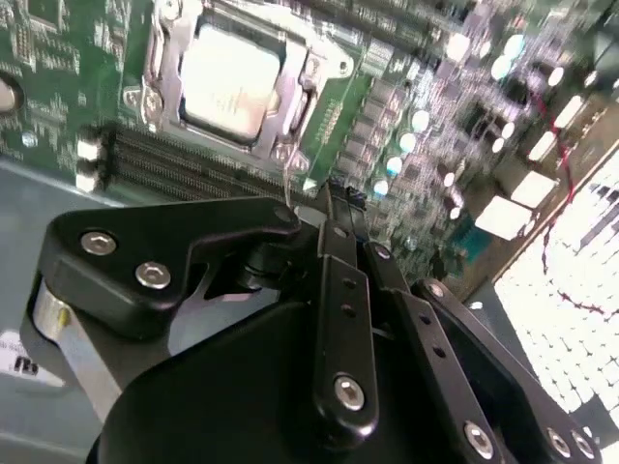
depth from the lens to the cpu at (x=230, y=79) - 182mm.
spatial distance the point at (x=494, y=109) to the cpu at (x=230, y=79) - 130mm.
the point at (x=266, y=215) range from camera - 108mm.
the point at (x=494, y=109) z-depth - 188mm.
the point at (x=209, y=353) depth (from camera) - 66mm.
